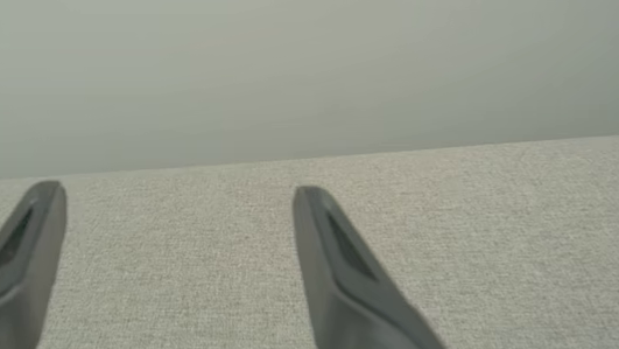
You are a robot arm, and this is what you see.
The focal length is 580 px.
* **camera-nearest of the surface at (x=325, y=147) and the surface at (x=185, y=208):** The surface at (x=185, y=208).
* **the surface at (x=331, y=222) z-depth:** 0.100 m.
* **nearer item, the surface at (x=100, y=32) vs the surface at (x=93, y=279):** The surface at (x=93, y=279).
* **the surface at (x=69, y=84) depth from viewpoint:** 0.640 m.
